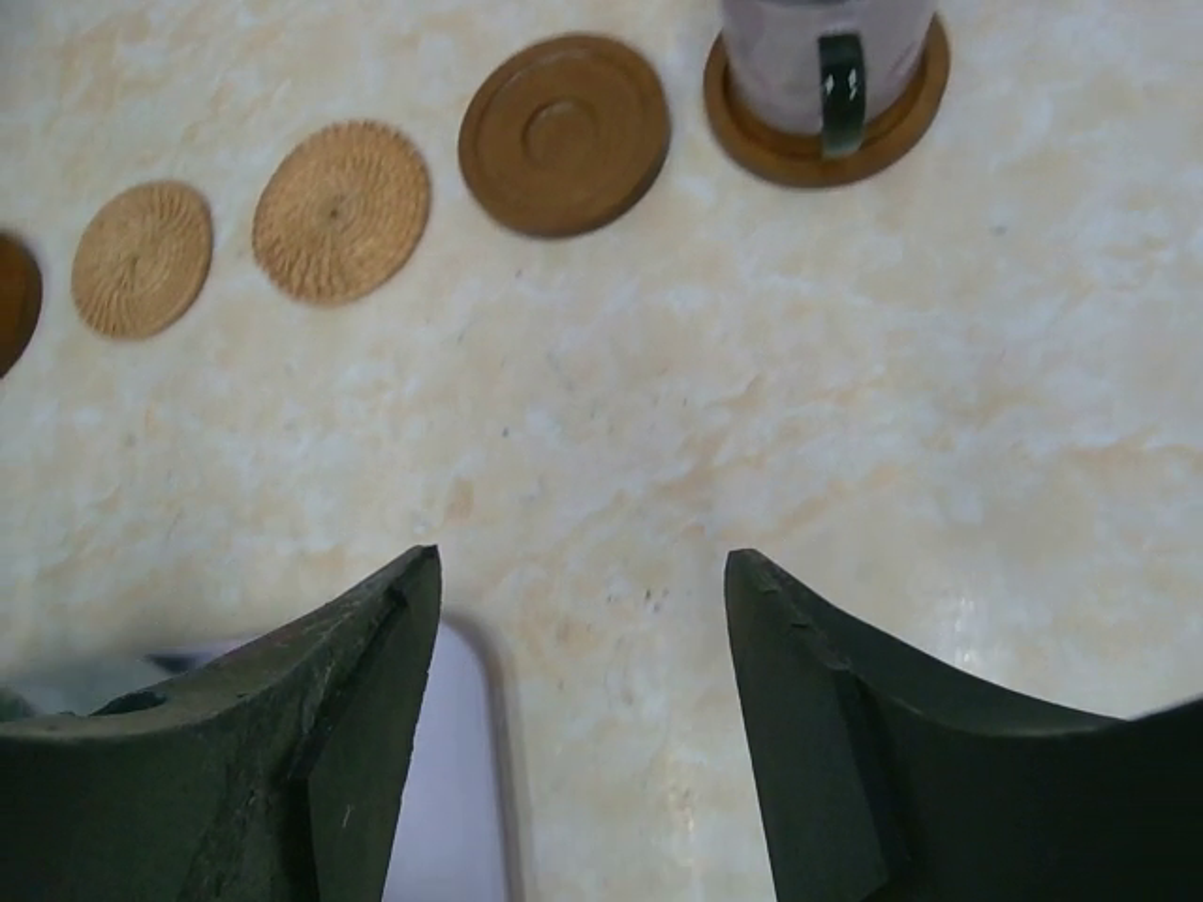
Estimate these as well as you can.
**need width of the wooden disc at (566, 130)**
Around 107 mm.

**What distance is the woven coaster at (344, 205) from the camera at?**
Around 398 mm.

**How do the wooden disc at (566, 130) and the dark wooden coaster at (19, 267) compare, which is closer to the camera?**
The wooden disc.

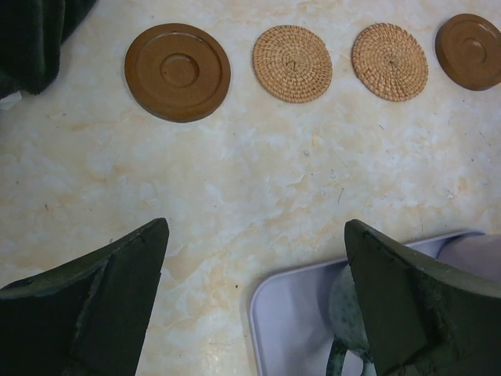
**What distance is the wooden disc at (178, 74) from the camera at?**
Around 325 mm.

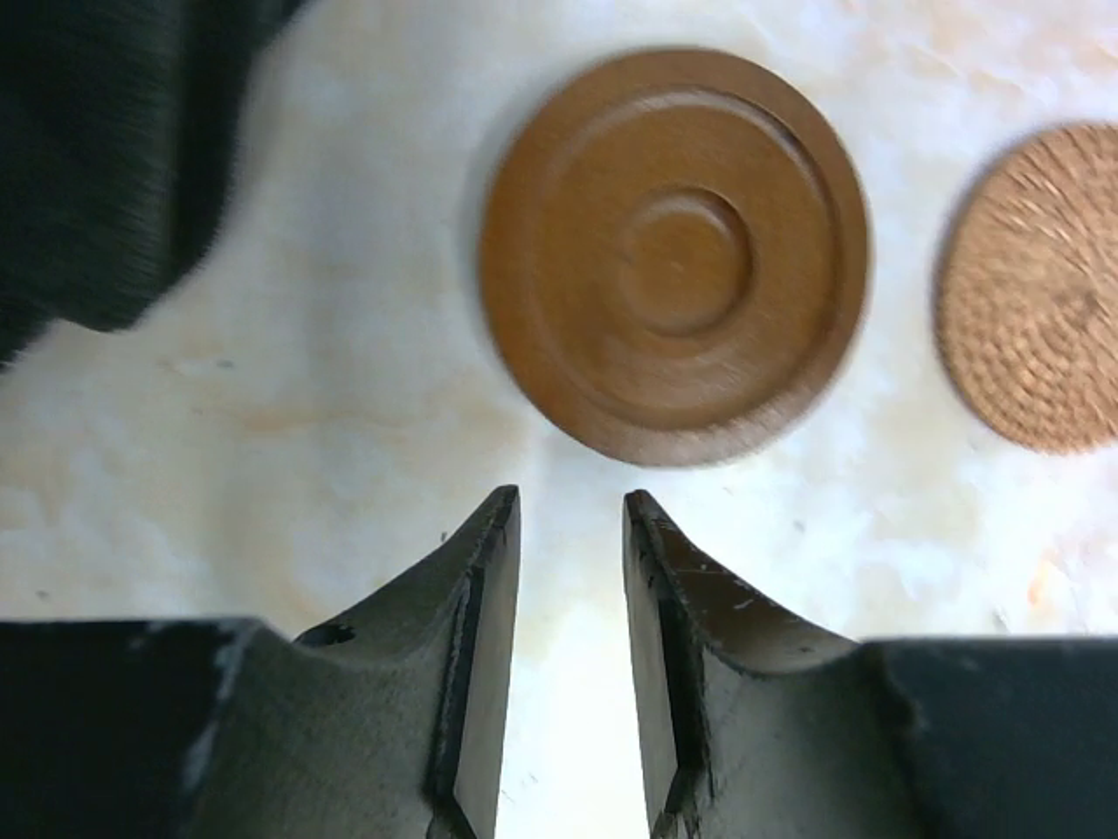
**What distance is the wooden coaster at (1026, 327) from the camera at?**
Around 207 mm.

